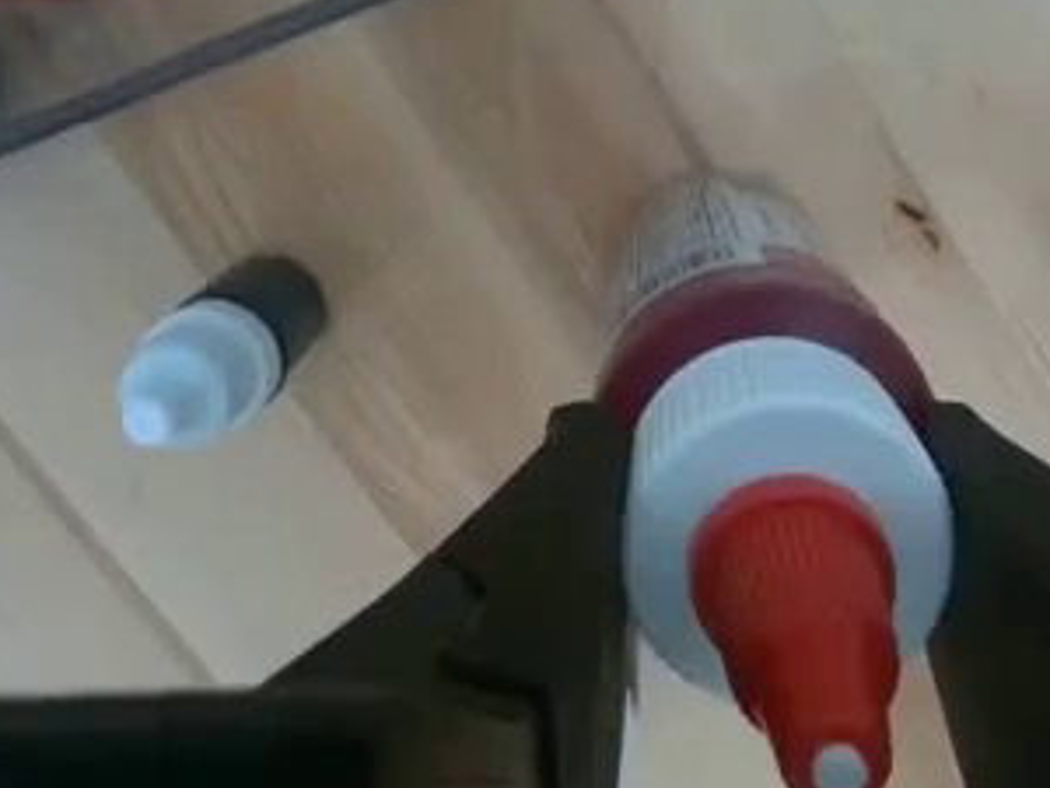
width (the red cap at (789, 548)) - 12 mm
the red cap at (789, 548) max extent - 22 mm
depth at the red cap at (789, 548) - 78 mm
